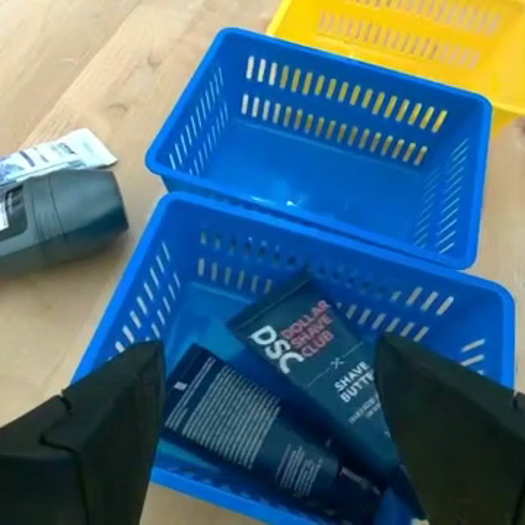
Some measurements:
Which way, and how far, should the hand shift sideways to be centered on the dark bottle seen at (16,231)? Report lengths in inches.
Left: 4 inches.

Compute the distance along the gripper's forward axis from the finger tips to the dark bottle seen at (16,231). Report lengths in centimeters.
About 11 centimeters.

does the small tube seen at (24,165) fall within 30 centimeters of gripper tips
Yes.

